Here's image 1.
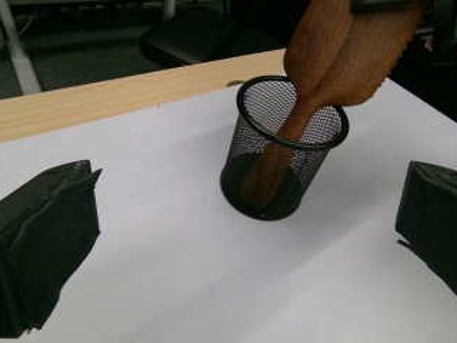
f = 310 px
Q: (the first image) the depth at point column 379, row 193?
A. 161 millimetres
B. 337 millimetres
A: B
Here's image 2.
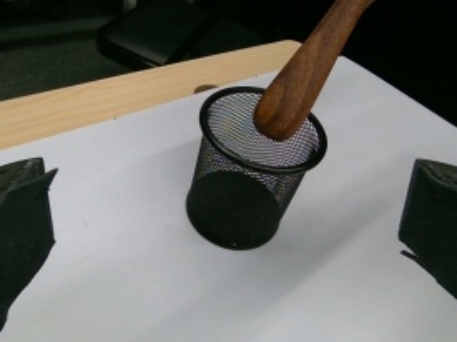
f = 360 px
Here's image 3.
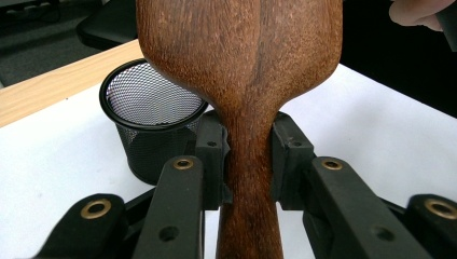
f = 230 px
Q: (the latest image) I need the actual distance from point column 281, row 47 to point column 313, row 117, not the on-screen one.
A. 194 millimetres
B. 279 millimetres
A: B
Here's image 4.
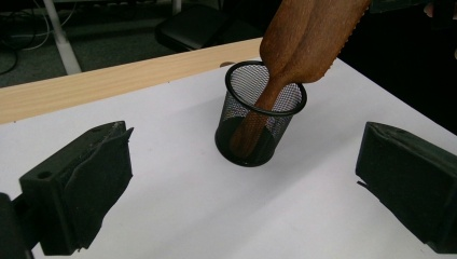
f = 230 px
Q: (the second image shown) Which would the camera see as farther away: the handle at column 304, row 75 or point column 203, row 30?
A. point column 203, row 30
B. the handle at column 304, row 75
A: A
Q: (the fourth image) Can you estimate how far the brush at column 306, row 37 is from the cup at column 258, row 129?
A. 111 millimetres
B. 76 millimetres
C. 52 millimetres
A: A
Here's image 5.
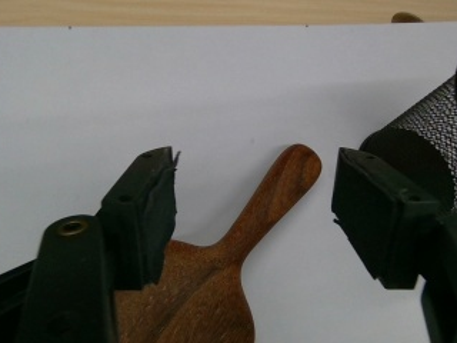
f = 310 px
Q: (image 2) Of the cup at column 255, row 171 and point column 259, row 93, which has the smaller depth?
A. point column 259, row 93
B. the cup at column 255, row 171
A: B
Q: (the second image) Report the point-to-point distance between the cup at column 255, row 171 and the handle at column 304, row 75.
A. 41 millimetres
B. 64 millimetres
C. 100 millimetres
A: B
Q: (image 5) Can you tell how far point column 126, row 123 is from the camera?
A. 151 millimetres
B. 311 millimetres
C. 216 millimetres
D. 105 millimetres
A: C
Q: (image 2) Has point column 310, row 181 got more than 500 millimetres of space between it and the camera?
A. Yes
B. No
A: B
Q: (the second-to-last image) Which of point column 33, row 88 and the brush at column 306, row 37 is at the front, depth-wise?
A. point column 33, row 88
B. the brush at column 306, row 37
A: B
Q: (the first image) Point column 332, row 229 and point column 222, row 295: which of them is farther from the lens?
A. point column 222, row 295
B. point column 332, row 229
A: B
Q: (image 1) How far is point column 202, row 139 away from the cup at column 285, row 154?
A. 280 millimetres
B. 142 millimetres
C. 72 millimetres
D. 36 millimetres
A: B
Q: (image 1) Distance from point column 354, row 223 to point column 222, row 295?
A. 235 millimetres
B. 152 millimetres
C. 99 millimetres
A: B
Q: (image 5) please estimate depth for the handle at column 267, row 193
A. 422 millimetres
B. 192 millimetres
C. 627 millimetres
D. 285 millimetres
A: B
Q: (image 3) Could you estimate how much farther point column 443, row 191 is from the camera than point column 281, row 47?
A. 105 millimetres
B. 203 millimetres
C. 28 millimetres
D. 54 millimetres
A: B
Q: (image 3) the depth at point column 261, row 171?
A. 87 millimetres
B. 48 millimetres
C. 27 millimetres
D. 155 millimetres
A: A
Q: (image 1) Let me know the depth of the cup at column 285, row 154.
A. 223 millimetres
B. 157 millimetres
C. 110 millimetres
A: A
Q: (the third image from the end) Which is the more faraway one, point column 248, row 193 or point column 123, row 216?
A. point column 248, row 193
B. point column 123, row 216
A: A
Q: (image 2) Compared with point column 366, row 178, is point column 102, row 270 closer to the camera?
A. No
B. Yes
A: B
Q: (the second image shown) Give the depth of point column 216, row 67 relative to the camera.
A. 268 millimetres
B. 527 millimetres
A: B
